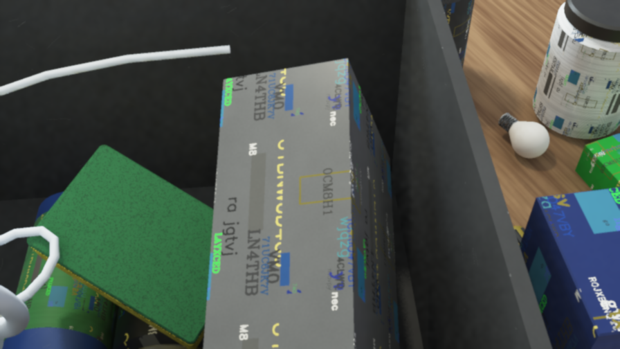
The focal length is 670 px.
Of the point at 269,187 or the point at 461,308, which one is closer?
the point at 269,187

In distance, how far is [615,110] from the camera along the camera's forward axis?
1.881ft

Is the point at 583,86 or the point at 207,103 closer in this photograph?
the point at 207,103

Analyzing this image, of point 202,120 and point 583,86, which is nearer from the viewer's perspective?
point 202,120

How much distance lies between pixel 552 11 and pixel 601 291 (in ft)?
1.756

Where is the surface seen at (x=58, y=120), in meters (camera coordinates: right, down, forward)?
(-0.191, -0.041, 0.511)

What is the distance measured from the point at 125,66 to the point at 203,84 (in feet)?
0.183

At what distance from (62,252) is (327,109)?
0.182 m

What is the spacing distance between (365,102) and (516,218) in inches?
10.20

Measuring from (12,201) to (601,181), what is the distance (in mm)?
494

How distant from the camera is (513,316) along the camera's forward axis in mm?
256

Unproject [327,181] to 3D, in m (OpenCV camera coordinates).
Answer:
(0.008, 0.003, 0.288)

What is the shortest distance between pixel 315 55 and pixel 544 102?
23.9 centimetres

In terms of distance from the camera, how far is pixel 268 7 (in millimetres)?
445

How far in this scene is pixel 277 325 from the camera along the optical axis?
10.51 inches

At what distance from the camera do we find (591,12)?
1.722 feet

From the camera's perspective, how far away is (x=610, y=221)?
0.288m

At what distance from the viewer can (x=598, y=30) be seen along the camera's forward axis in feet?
1.699

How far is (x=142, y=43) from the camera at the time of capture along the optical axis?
461 millimetres

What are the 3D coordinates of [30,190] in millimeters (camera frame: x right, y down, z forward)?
(-236, 13, 568)

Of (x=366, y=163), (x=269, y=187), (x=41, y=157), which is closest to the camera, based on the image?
(x=269, y=187)

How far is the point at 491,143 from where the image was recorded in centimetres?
60.4

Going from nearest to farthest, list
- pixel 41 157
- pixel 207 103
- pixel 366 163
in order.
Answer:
pixel 366 163, pixel 207 103, pixel 41 157
